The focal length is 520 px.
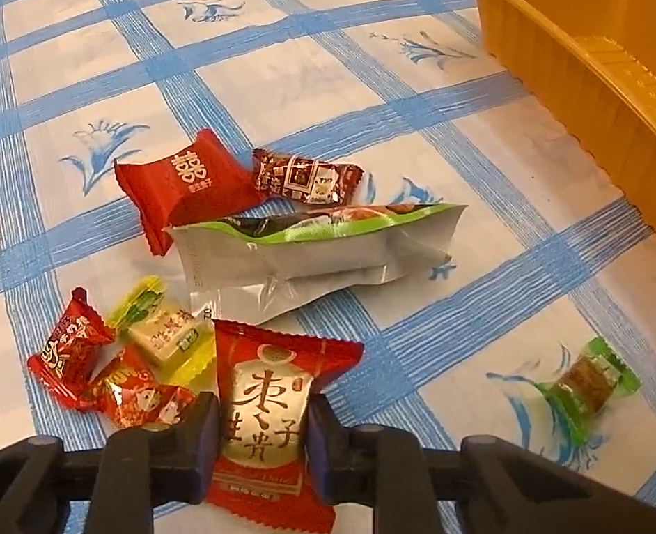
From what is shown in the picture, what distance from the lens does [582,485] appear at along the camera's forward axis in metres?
0.074

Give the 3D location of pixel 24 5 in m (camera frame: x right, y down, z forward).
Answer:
(-0.272, -0.247, 0.376)

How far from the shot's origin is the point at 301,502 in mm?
151

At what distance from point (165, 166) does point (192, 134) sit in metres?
0.068

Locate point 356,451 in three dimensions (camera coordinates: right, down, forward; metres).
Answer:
(0.006, 0.037, 0.099)

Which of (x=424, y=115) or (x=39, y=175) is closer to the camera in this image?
(x=39, y=175)

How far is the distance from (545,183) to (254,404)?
0.205m

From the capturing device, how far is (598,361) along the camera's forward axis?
0.621 feet

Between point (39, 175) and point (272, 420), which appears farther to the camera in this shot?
point (39, 175)

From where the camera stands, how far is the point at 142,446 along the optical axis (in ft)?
0.285

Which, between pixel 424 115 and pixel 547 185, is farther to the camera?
pixel 424 115

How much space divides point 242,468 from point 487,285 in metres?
0.136

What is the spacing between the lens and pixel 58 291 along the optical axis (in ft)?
0.677

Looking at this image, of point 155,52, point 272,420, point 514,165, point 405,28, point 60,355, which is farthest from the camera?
point 405,28

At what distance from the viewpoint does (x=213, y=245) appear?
0.613ft

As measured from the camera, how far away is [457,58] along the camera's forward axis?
0.336 meters

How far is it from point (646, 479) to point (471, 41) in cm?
31.1

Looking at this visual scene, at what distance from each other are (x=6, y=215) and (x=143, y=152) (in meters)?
0.081

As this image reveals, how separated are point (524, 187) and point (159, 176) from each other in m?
0.185

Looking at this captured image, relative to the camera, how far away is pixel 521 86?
0.323m

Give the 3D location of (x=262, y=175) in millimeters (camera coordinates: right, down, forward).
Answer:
(-30, -42, 235)

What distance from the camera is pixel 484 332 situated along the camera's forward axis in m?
0.211

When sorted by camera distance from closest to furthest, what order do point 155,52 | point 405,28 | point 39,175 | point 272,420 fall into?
point 272,420 < point 39,175 < point 155,52 < point 405,28
